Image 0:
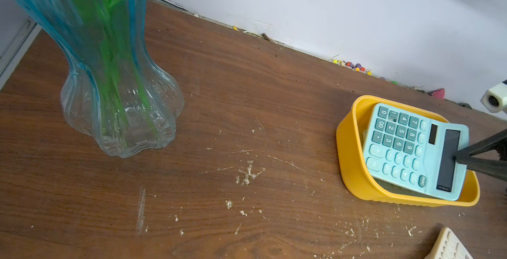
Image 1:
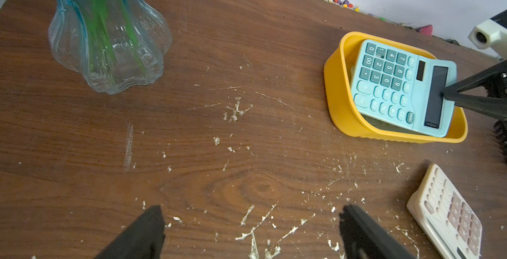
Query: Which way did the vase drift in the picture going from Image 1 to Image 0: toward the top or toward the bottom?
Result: toward the bottom
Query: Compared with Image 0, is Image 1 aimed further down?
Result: yes
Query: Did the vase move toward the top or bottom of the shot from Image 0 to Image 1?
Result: top
